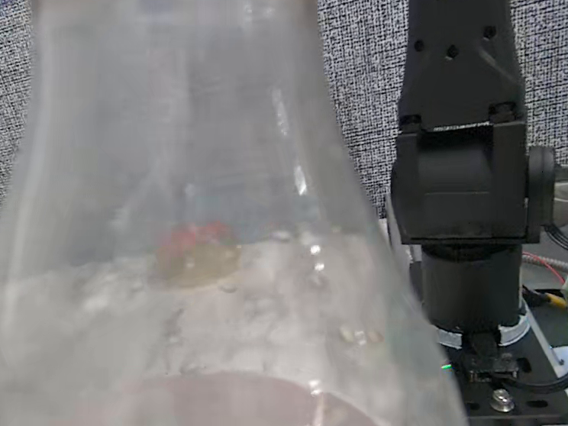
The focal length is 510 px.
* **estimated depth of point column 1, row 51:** 63.3 cm.
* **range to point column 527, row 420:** 29.5 cm.
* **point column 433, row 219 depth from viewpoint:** 33.2 cm.
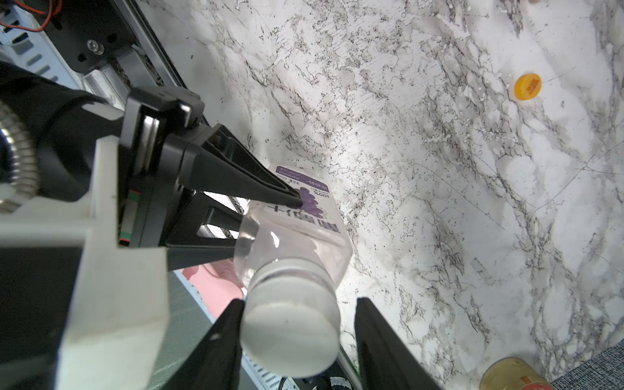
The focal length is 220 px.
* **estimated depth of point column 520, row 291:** 35.3 cm.
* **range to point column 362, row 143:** 27.8 cm.
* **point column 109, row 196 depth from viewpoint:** 8.5 cm.
